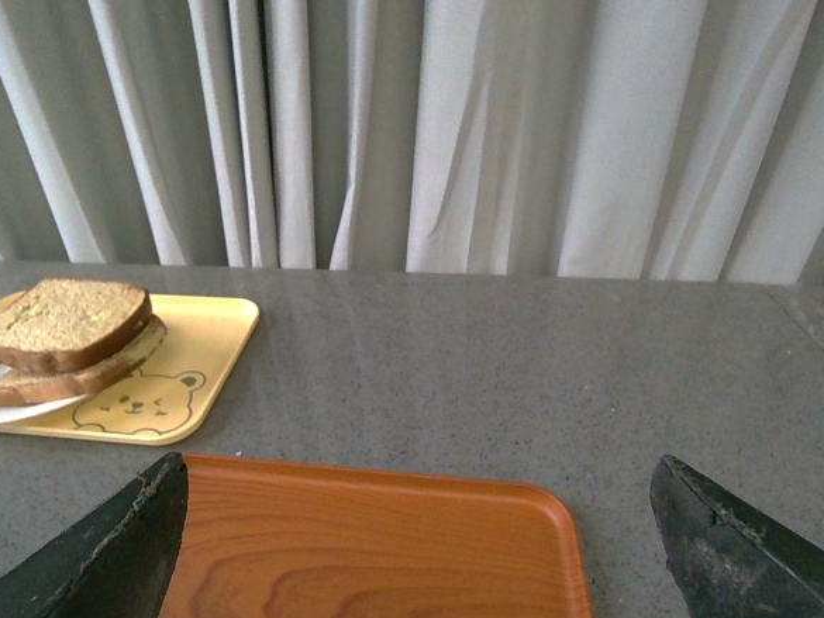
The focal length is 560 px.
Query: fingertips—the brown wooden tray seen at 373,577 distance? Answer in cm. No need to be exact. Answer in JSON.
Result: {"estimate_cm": 28}
